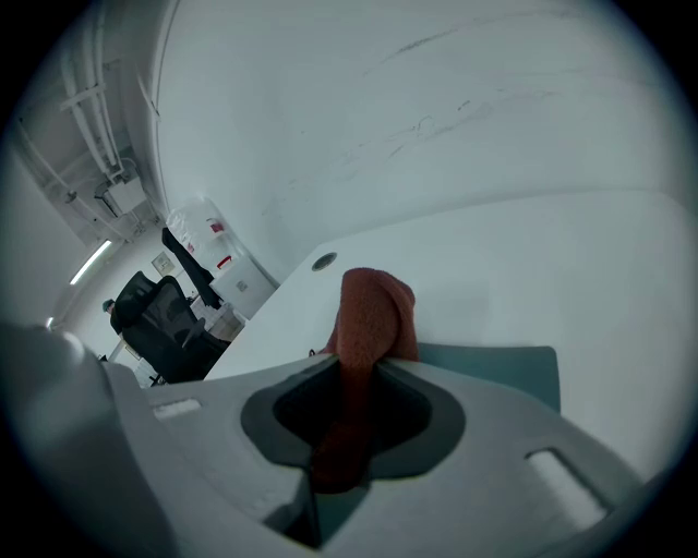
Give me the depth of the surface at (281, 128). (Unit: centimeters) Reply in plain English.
The surface at (281, 128) sits about 33.8 cm away.
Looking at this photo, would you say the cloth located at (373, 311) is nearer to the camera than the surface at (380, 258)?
Yes.
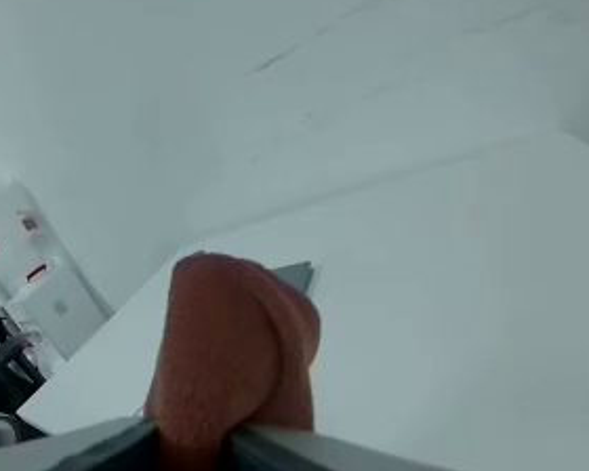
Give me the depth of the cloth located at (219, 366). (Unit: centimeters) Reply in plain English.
The cloth located at (219, 366) sits about 9.2 cm away.
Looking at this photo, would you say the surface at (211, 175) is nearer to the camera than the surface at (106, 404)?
No.
